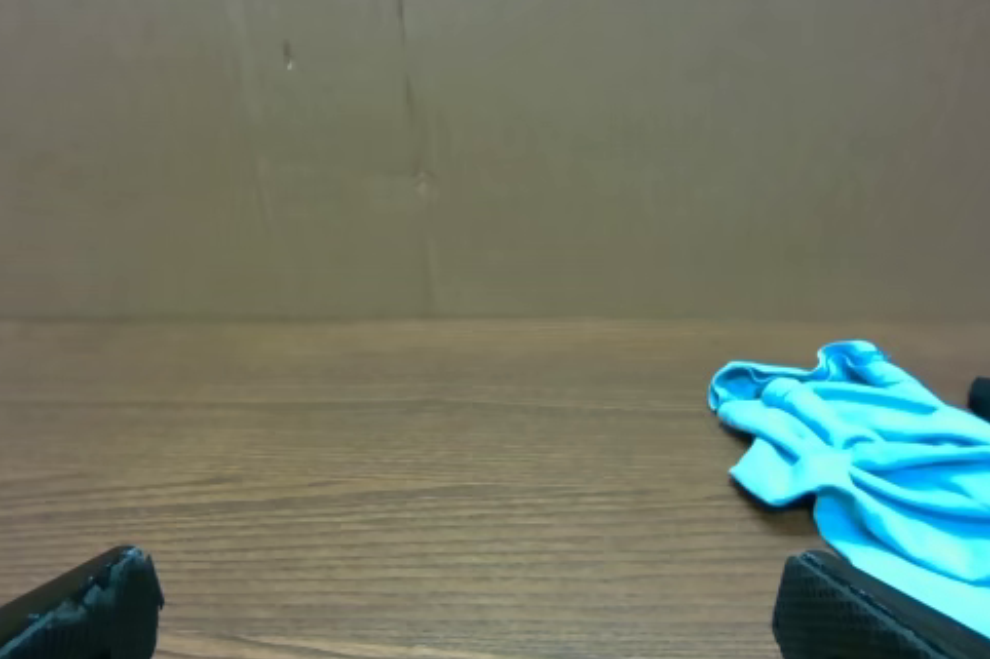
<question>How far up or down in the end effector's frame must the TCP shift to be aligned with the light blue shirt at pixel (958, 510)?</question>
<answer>down by 0.141 meters</answer>
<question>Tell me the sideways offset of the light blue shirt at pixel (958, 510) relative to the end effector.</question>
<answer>right by 0.242 meters</answer>
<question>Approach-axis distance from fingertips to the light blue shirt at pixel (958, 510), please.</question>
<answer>roughly 0.193 meters</answer>
